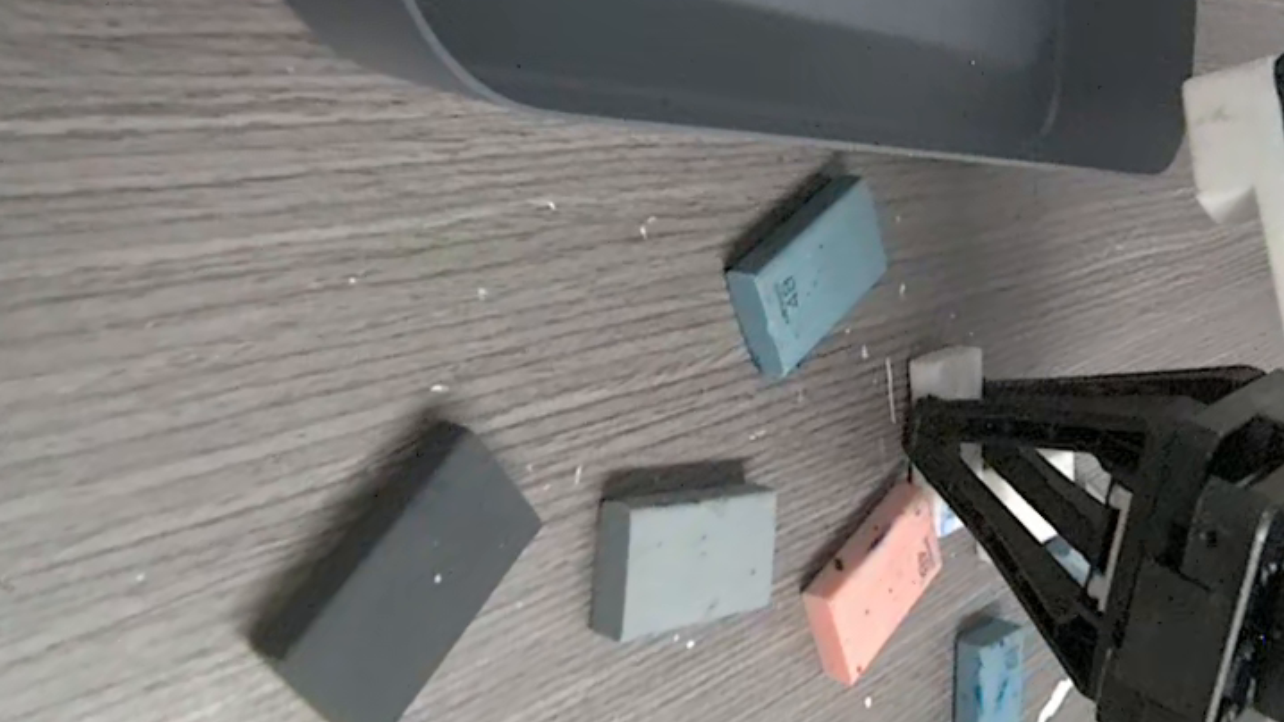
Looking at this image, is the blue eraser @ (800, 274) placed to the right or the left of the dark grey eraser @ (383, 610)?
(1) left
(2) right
2
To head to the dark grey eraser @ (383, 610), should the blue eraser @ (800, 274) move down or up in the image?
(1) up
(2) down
2
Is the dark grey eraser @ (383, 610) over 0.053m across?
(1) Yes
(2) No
2
